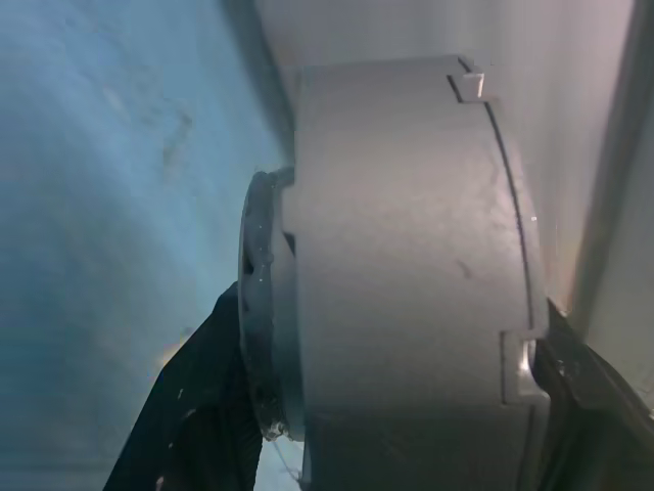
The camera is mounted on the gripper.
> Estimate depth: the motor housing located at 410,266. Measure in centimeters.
5.8 cm
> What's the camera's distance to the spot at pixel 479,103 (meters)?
0.069 m
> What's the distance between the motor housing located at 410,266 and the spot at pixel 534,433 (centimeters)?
3.2 cm
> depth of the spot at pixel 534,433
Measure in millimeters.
60 mm
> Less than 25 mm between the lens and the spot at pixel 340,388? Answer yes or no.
no
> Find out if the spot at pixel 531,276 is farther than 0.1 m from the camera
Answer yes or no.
no
